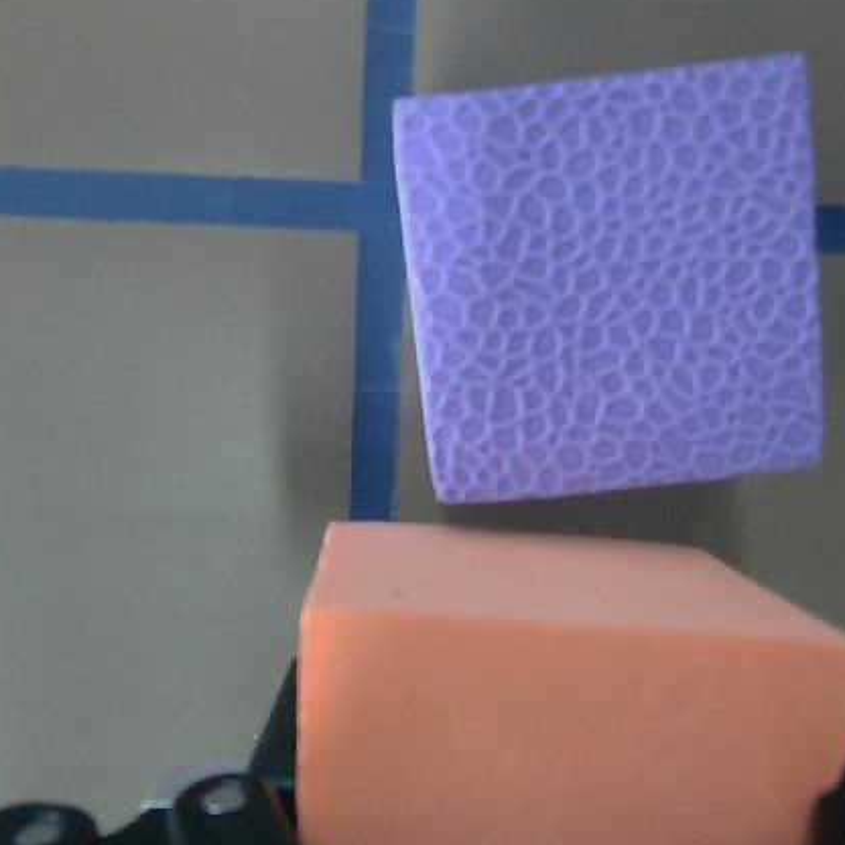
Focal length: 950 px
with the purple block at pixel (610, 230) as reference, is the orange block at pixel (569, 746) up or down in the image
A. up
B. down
B
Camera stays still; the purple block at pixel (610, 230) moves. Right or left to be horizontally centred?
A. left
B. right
A
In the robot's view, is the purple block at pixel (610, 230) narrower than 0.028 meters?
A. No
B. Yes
A
